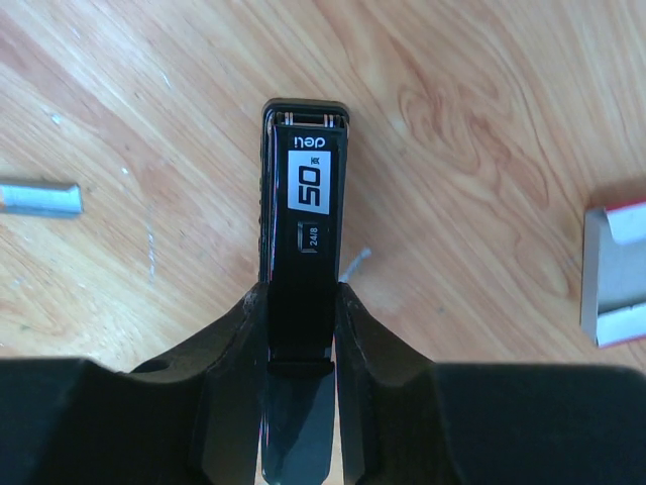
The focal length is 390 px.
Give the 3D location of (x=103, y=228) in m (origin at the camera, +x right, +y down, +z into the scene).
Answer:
(-0.093, -0.005, 0.168)

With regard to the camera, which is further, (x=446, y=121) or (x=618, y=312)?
(x=618, y=312)

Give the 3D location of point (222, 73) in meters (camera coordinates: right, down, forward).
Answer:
(-0.035, -0.060, 0.142)

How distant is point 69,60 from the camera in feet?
0.454

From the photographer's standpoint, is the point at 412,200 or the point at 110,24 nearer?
the point at 110,24

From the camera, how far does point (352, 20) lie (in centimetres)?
13.5

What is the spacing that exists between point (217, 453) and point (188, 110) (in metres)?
0.121

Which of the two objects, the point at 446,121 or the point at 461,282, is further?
the point at 461,282

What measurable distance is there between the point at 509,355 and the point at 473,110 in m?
0.132

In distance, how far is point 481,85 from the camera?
0.146 m

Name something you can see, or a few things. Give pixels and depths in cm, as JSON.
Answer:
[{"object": "black stapler", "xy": [305, 212], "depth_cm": 12.7}]

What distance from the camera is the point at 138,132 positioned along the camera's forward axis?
0.494 ft

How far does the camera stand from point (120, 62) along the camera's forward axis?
139 mm

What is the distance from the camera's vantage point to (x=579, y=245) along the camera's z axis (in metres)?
0.179

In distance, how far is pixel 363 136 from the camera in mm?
154

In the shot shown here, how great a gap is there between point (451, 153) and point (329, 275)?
2.86 inches

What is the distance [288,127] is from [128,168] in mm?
76

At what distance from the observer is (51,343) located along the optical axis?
0.196 metres
